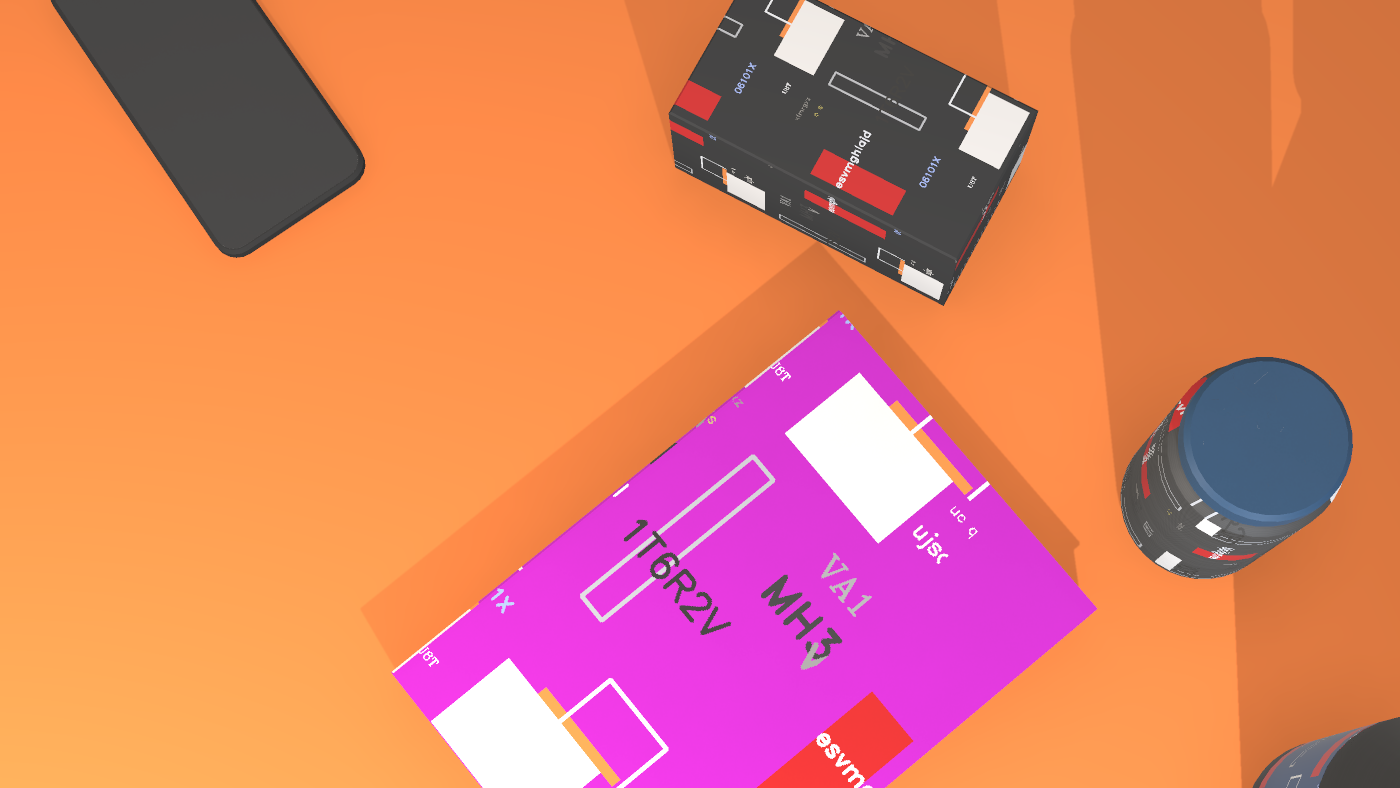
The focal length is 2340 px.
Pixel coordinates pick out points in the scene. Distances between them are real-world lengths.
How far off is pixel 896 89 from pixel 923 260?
6.7cm

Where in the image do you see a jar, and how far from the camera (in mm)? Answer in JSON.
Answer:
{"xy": [1236, 467], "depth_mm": 800}

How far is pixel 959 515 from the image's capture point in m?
0.913

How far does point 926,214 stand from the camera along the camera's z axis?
891 millimetres

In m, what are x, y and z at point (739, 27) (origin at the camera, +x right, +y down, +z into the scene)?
(0.015, -0.143, 0.909)

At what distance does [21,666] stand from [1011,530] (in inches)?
15.66

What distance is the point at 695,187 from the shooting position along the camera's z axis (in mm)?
969

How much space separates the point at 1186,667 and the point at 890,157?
9.18 inches

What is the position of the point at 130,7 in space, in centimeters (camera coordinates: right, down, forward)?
(-24.0, -16.3, 98.4)

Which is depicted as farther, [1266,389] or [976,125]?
[976,125]

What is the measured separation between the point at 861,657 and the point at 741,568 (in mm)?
58

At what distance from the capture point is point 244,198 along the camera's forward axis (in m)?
0.965

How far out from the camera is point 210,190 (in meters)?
0.966

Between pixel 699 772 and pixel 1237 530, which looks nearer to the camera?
pixel 1237 530

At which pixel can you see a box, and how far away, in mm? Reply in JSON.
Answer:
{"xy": [850, 138], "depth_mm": 898}

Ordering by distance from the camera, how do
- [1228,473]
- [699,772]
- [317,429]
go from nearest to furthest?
[1228,473] < [699,772] < [317,429]

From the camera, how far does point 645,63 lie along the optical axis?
0.981 metres

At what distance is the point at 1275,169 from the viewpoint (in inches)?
37.95

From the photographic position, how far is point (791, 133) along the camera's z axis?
89.9 cm
